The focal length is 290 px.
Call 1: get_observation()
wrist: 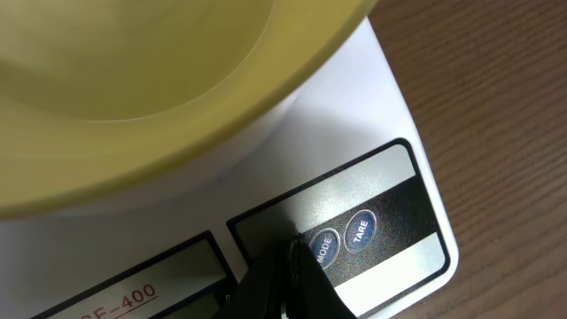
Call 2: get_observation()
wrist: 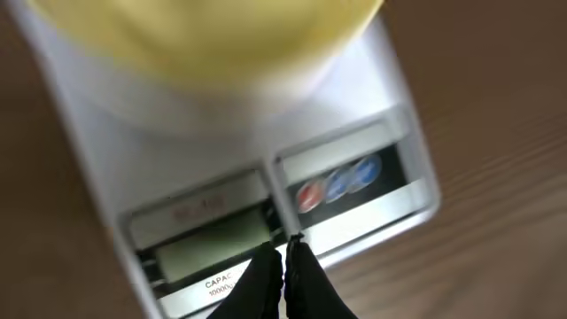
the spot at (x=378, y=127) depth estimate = 14.9cm.
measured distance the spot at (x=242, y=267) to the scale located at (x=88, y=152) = 8.7cm.
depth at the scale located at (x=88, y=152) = 12.6cm.
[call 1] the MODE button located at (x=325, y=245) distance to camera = 9.8cm.
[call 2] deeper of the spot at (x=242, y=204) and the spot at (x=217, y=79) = The spot at (x=242, y=204).
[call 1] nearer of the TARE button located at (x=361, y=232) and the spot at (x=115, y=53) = The spot at (x=115, y=53).
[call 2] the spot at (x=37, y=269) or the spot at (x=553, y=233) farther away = The spot at (x=553, y=233).
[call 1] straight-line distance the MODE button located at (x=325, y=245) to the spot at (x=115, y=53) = 8.6cm.
